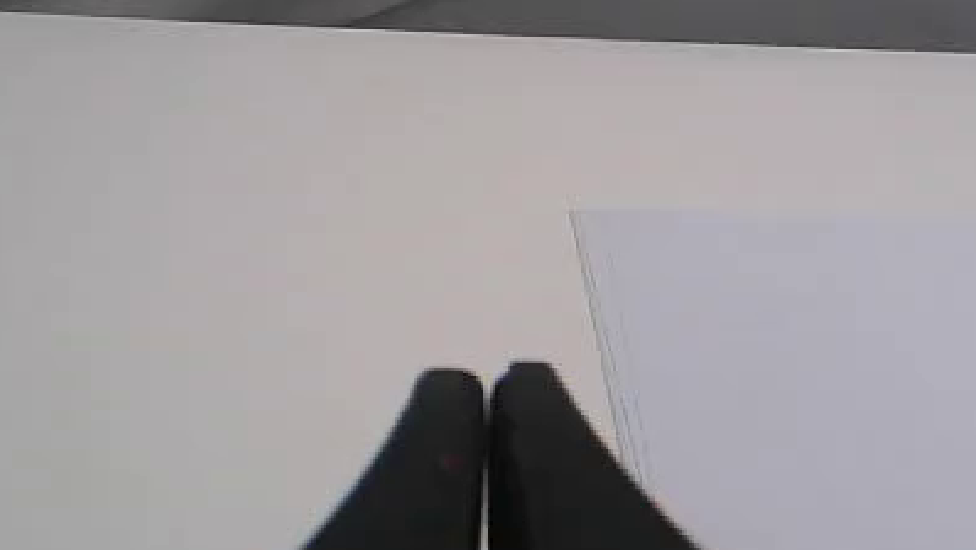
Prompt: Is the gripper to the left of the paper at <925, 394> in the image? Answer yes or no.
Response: Yes.

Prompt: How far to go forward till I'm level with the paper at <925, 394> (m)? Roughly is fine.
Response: Approximately 0.29 m.

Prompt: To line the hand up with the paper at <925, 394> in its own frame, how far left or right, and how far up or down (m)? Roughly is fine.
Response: Right by 0.16 m / down by 0.16 m.

